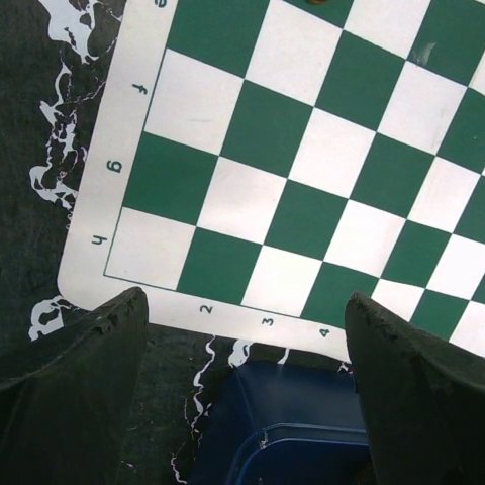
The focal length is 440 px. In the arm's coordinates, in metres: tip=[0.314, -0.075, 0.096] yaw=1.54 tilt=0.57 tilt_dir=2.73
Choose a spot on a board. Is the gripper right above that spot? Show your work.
Board: pixel (406, 152)
Where the gripper would land: (210, 228)
Error right in the image ≈ 0.106 m
Error up in the image ≈ 0.035 m
Image right, in the arm's axes = (cos(yaw), sin(yaw)) = (cos(1.54), sin(1.54)) = (0.031, 1.000)
Image up, in the arm's axes = (-sin(yaw), cos(yaw)) = (-1.000, 0.031)
Move = error right × image right + error up × image up = 0.106 × (0.031, 1.000) + 0.035 × (-1.000, 0.031) = (-0.032, 0.107) m
Goal = tip + move = (0.314, -0.075) + (-0.032, 0.107) = (0.282, 0.032) m
Length of the move = √((-0.032)² + 0.107²) = 0.112 m
Lined up (within 0.02 m)? 0.112 ≥ 0.02, so no
